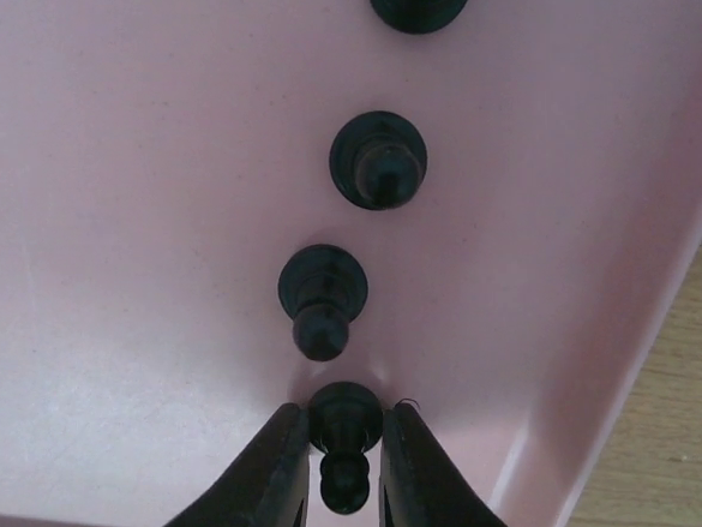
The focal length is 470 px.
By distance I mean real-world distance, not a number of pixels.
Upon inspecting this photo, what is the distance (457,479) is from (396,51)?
64 mm

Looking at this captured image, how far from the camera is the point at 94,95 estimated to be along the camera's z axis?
0.075 meters

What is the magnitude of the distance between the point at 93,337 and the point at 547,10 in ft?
0.320

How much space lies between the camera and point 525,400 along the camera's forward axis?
0.317ft

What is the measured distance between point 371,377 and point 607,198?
0.055 metres

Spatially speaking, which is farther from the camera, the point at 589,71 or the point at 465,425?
the point at 465,425

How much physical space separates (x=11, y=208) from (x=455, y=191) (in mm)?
77

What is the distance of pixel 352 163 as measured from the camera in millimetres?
70

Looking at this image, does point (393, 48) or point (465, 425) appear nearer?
point (393, 48)

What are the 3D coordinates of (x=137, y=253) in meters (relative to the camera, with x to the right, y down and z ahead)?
(-0.038, -0.002, 0.084)

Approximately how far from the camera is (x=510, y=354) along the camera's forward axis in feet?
0.305

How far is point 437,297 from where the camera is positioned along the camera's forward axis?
0.088 meters

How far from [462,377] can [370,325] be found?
2.2 centimetres

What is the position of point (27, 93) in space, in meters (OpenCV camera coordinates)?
(-0.052, -0.028, 0.074)

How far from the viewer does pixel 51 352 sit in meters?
0.089

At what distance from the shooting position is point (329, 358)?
68 mm

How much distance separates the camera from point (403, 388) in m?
0.095

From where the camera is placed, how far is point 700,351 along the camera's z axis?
0.320 feet

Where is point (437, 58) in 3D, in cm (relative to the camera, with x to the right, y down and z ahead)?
(1.4, -3.3, 7.5)

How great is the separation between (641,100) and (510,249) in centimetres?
3.2

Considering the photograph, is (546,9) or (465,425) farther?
(465,425)
